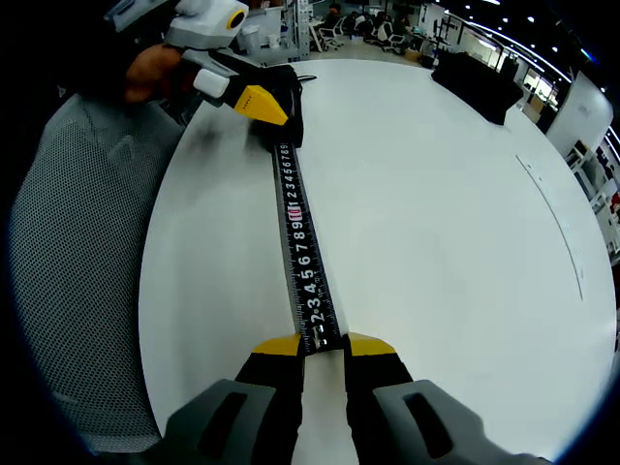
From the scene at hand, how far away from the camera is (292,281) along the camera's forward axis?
0.133 meters

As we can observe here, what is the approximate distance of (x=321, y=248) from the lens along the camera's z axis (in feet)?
0.511

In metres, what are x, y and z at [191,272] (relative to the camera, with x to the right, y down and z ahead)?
(-0.106, 0.029, 0.148)

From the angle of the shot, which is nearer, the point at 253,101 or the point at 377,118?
the point at 253,101

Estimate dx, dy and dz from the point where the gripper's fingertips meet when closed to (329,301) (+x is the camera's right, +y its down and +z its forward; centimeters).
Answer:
(0.3, -2.1, 0.0)

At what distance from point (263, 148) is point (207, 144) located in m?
0.090

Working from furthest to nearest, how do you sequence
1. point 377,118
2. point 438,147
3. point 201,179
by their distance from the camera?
1. point 377,118
2. point 438,147
3. point 201,179

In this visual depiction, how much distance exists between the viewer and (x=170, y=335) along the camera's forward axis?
0.401 ft

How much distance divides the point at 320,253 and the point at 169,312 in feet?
0.450

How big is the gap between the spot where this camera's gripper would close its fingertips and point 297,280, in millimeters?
39

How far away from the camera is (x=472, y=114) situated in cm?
28.7

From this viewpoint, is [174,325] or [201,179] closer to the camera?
[174,325]

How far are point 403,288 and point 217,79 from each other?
0.237 m

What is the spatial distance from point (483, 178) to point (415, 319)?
0.690 feet

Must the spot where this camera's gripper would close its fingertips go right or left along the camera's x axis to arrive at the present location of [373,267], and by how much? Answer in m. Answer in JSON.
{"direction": "right", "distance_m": 0.037}

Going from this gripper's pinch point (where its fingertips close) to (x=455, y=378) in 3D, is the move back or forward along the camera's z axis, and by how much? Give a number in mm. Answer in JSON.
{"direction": "back", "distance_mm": 22}

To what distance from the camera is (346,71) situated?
1.145 ft

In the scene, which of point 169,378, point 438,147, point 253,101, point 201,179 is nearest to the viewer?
point 169,378

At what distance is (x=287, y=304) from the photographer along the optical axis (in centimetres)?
13.6

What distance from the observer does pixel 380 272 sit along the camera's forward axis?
146 millimetres

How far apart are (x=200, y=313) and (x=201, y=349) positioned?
29mm

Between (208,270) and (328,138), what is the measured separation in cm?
18.8

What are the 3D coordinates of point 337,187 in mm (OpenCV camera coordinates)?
(18, -46, 183)

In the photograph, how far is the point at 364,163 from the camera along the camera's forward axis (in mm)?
198

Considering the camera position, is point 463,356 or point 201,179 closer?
point 463,356

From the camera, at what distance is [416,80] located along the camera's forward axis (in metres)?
0.347

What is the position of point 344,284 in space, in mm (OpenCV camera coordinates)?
(19, 33, 143)
